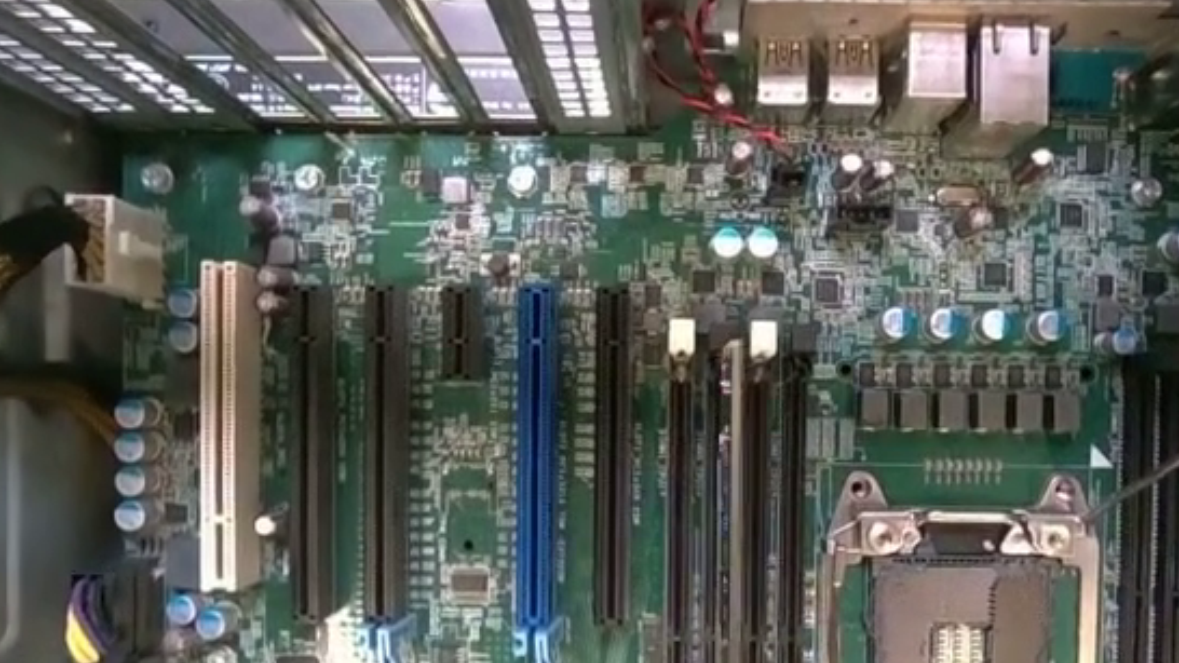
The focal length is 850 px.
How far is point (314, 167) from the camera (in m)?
0.23
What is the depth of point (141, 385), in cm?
23.2
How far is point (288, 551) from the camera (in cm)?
22.5
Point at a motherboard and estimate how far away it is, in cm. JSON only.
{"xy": [517, 433], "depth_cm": 22.9}
